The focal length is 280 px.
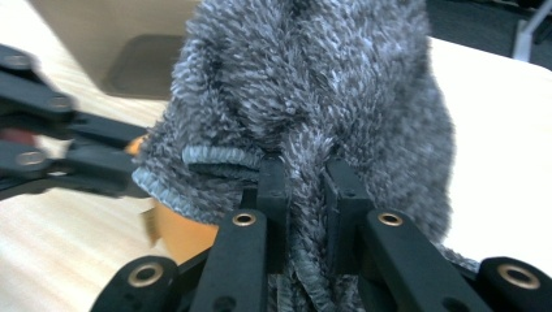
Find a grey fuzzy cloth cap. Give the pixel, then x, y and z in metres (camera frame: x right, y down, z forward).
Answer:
[306,91], at (0.010, -0.020, 0.089)

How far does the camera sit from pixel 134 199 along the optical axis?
0.784ft

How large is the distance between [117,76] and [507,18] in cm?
223.6

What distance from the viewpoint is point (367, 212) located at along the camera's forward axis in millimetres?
75

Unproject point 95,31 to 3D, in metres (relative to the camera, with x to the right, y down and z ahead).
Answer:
(-0.155, -0.107, 0.242)

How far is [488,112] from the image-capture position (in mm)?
315

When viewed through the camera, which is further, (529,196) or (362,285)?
(529,196)

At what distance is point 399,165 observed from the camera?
4.50 inches

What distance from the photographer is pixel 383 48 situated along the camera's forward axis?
9.5cm

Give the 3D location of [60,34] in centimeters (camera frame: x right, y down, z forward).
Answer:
(-19.0, -10.8, 24.8)

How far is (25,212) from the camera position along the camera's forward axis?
230 mm

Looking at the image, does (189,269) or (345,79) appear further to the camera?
(345,79)

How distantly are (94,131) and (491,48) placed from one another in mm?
1955

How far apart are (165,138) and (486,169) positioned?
0.978 ft

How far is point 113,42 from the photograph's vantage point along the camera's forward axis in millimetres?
248

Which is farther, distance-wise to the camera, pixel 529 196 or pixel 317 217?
pixel 529 196

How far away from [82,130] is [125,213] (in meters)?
0.149

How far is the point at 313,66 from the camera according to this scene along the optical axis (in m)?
0.091

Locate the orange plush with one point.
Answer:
(185, 237)
